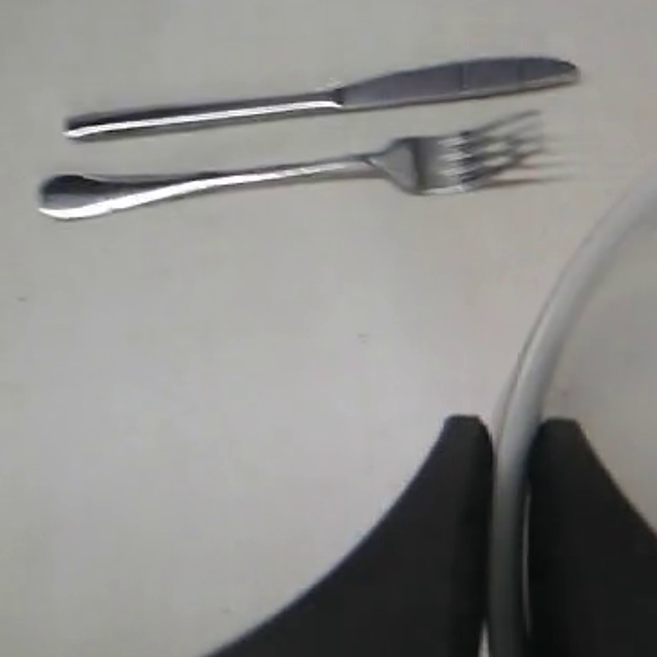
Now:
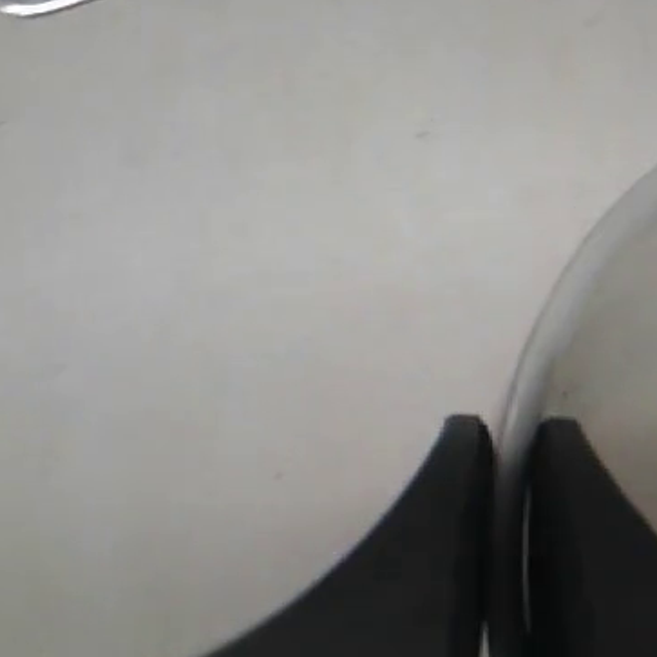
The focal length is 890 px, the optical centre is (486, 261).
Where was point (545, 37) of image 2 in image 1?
[456, 271]
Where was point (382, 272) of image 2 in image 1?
[307, 444]
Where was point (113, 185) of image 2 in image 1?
[101, 356]
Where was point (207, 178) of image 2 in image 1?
[177, 357]
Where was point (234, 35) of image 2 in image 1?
[217, 249]
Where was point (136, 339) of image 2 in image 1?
[97, 484]
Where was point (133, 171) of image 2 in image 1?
[119, 346]
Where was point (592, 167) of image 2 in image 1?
[483, 373]
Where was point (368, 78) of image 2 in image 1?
[316, 290]
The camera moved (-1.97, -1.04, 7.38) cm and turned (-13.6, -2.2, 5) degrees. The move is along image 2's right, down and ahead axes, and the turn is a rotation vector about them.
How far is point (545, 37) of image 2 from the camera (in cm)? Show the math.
Match in image 1: (456, 271)
Lens distortion: small
Corrected for the turn = (456, 271) rotated by (13.6, 2.2, -5) degrees = (482, 58)
Shift in x = 482 − 545 = -63 px
Pixels from centre = 482 − 486 = -4 px
Depth = (focal length × move right − pixels from centre × move ahead) / shift = (890 × (-1.97) − (-4) × 7.38) / (-63) = (-1753.3 − (-29.52)) / (-63) = -1723.78 / (-63) = 27.4 cm
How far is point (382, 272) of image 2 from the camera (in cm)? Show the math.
Match in image 1: (307, 444)
Lens distortion: small
Corrected for the turn = (307, 444) rotated by (13.6, 2.2, -5) degrees = (353, 243)
Shift in x = 353 − 382 = -29 px
Pixels from centre = 353 − 486 = -133 px
Depth = (focal length × move right − pixels from centre × move ahead) / shift = (890 × (-1.97) − (-133) × 7.38) / (-29) = (-1753.3 − (-981.54)) / (-29) = -771.76 / (-29) = 26.6 cm
